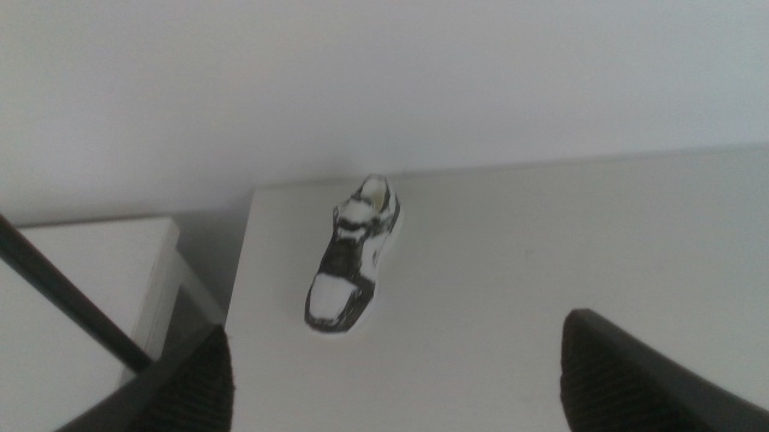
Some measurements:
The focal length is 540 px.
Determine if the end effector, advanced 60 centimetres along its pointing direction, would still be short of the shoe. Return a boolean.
false
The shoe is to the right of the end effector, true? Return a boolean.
false
